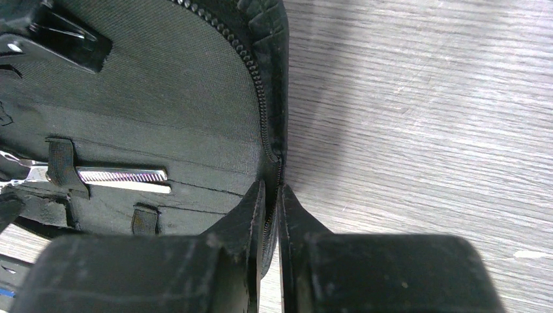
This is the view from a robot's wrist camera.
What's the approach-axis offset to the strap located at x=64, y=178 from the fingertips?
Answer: To be level with the strap located at x=64, y=178, the gripper must still advance 0.6 inches.
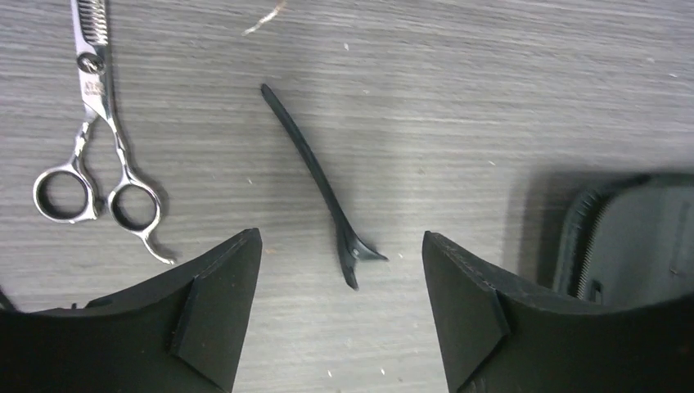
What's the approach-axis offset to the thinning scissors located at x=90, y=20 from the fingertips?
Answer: To be level with the thinning scissors located at x=90, y=20, the gripper must still advance 3.1 inches.
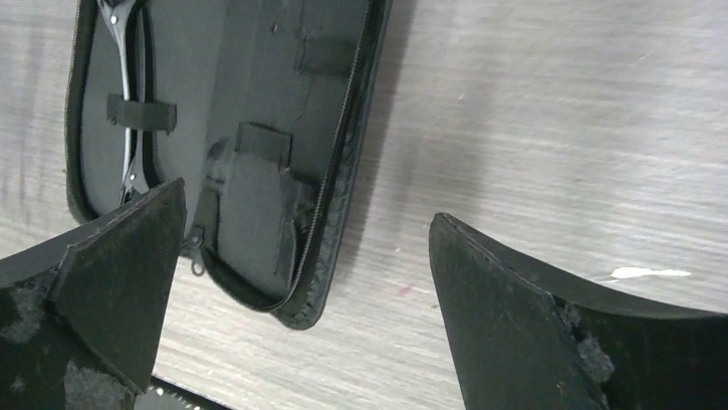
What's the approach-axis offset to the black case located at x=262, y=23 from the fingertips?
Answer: To be level with the black case located at x=262, y=23, the gripper must still advance 4.9 inches.
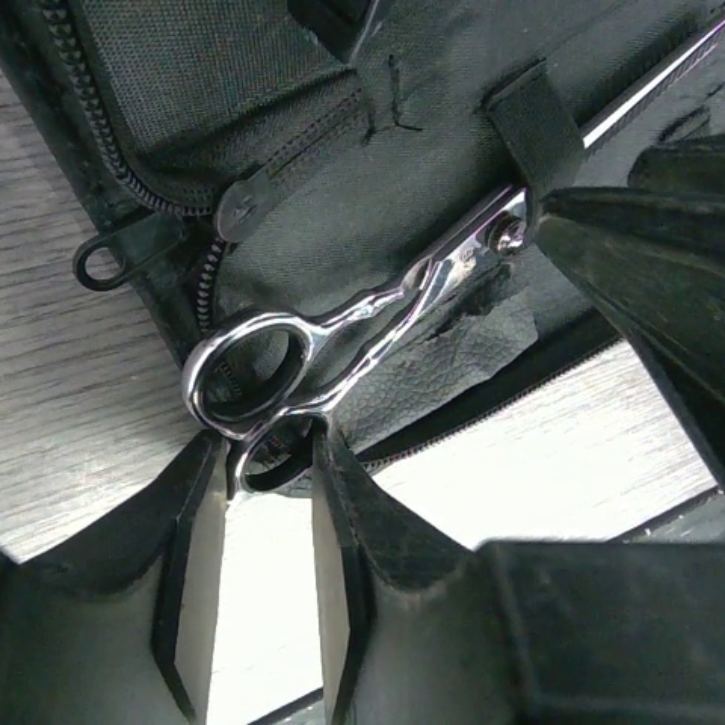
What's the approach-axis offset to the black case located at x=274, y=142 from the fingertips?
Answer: To be level with the black case located at x=274, y=142, the gripper must still advance 0.7 inches.
